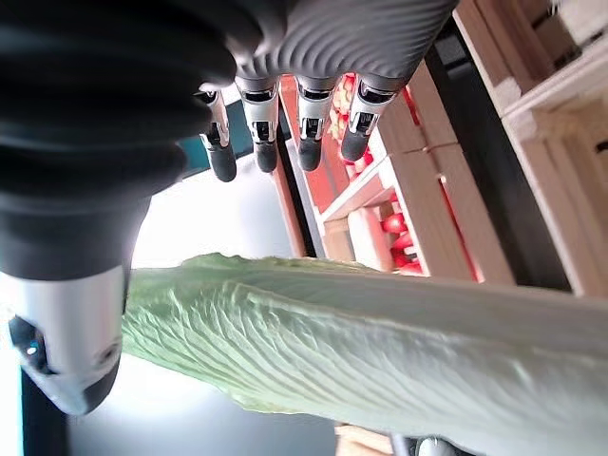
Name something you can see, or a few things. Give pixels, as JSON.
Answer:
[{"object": "green leaf", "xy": [380, 332]}]

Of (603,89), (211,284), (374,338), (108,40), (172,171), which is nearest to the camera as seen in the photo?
(108,40)

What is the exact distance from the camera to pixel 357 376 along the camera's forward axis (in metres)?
0.10

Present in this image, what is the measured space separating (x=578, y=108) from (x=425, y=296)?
56.6 cm

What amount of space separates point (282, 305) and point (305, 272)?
0.076 ft

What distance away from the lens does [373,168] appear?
1.675 ft

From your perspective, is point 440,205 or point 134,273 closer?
point 134,273

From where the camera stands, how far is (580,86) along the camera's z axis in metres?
0.40

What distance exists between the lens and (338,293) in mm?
114

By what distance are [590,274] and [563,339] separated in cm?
48.0

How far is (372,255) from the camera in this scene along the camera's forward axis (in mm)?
720

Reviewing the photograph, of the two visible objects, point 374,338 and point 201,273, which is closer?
point 374,338

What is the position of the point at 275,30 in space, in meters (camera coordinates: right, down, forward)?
(-0.003, -0.044, 0.064)

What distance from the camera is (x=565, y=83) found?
385 millimetres

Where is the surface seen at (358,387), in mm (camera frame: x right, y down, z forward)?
(23, 49, 100)

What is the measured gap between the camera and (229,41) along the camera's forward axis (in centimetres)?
5.7

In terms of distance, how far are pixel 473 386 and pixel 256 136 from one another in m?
0.14

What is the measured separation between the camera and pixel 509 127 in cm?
45.0
